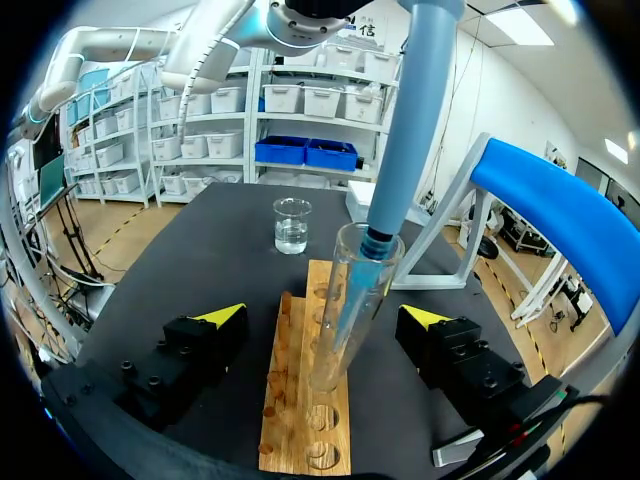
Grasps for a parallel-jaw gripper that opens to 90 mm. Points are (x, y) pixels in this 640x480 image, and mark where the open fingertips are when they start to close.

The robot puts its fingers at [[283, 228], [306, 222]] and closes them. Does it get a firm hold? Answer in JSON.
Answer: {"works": false, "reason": "too_narrow"}

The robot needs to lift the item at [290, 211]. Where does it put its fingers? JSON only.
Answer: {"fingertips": [[267, 220], [316, 222]]}

